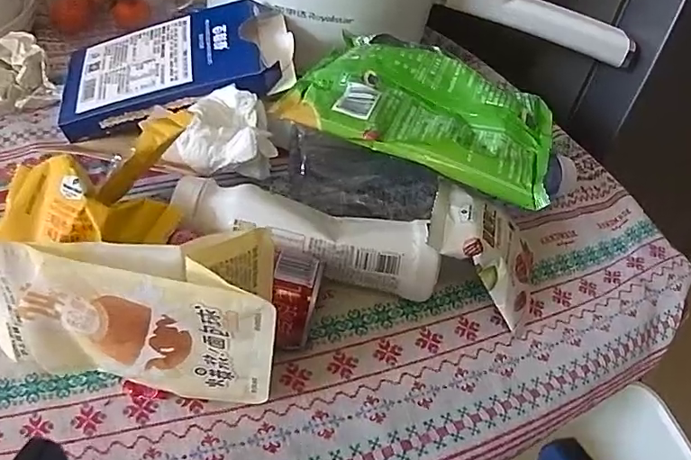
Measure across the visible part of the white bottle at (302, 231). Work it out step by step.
Actual size ≈ 15.9 cm
Edge pixels: (171, 199), (438, 265)
Size in the image = sqrt((438 - 171)^2 + (265 - 199)^2) = 275 px
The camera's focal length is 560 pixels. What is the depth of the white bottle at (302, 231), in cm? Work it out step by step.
Depth = focal length * actual size / size in the image = 560 * 15.9 / 275 = 32.4 cm
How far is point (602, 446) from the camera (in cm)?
43.2
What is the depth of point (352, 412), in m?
0.29
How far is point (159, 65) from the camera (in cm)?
37.9
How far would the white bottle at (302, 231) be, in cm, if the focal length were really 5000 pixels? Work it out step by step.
Depth = focal length * actual size / size in the image = 5000 * 15.9 / 275 = 289.1 cm
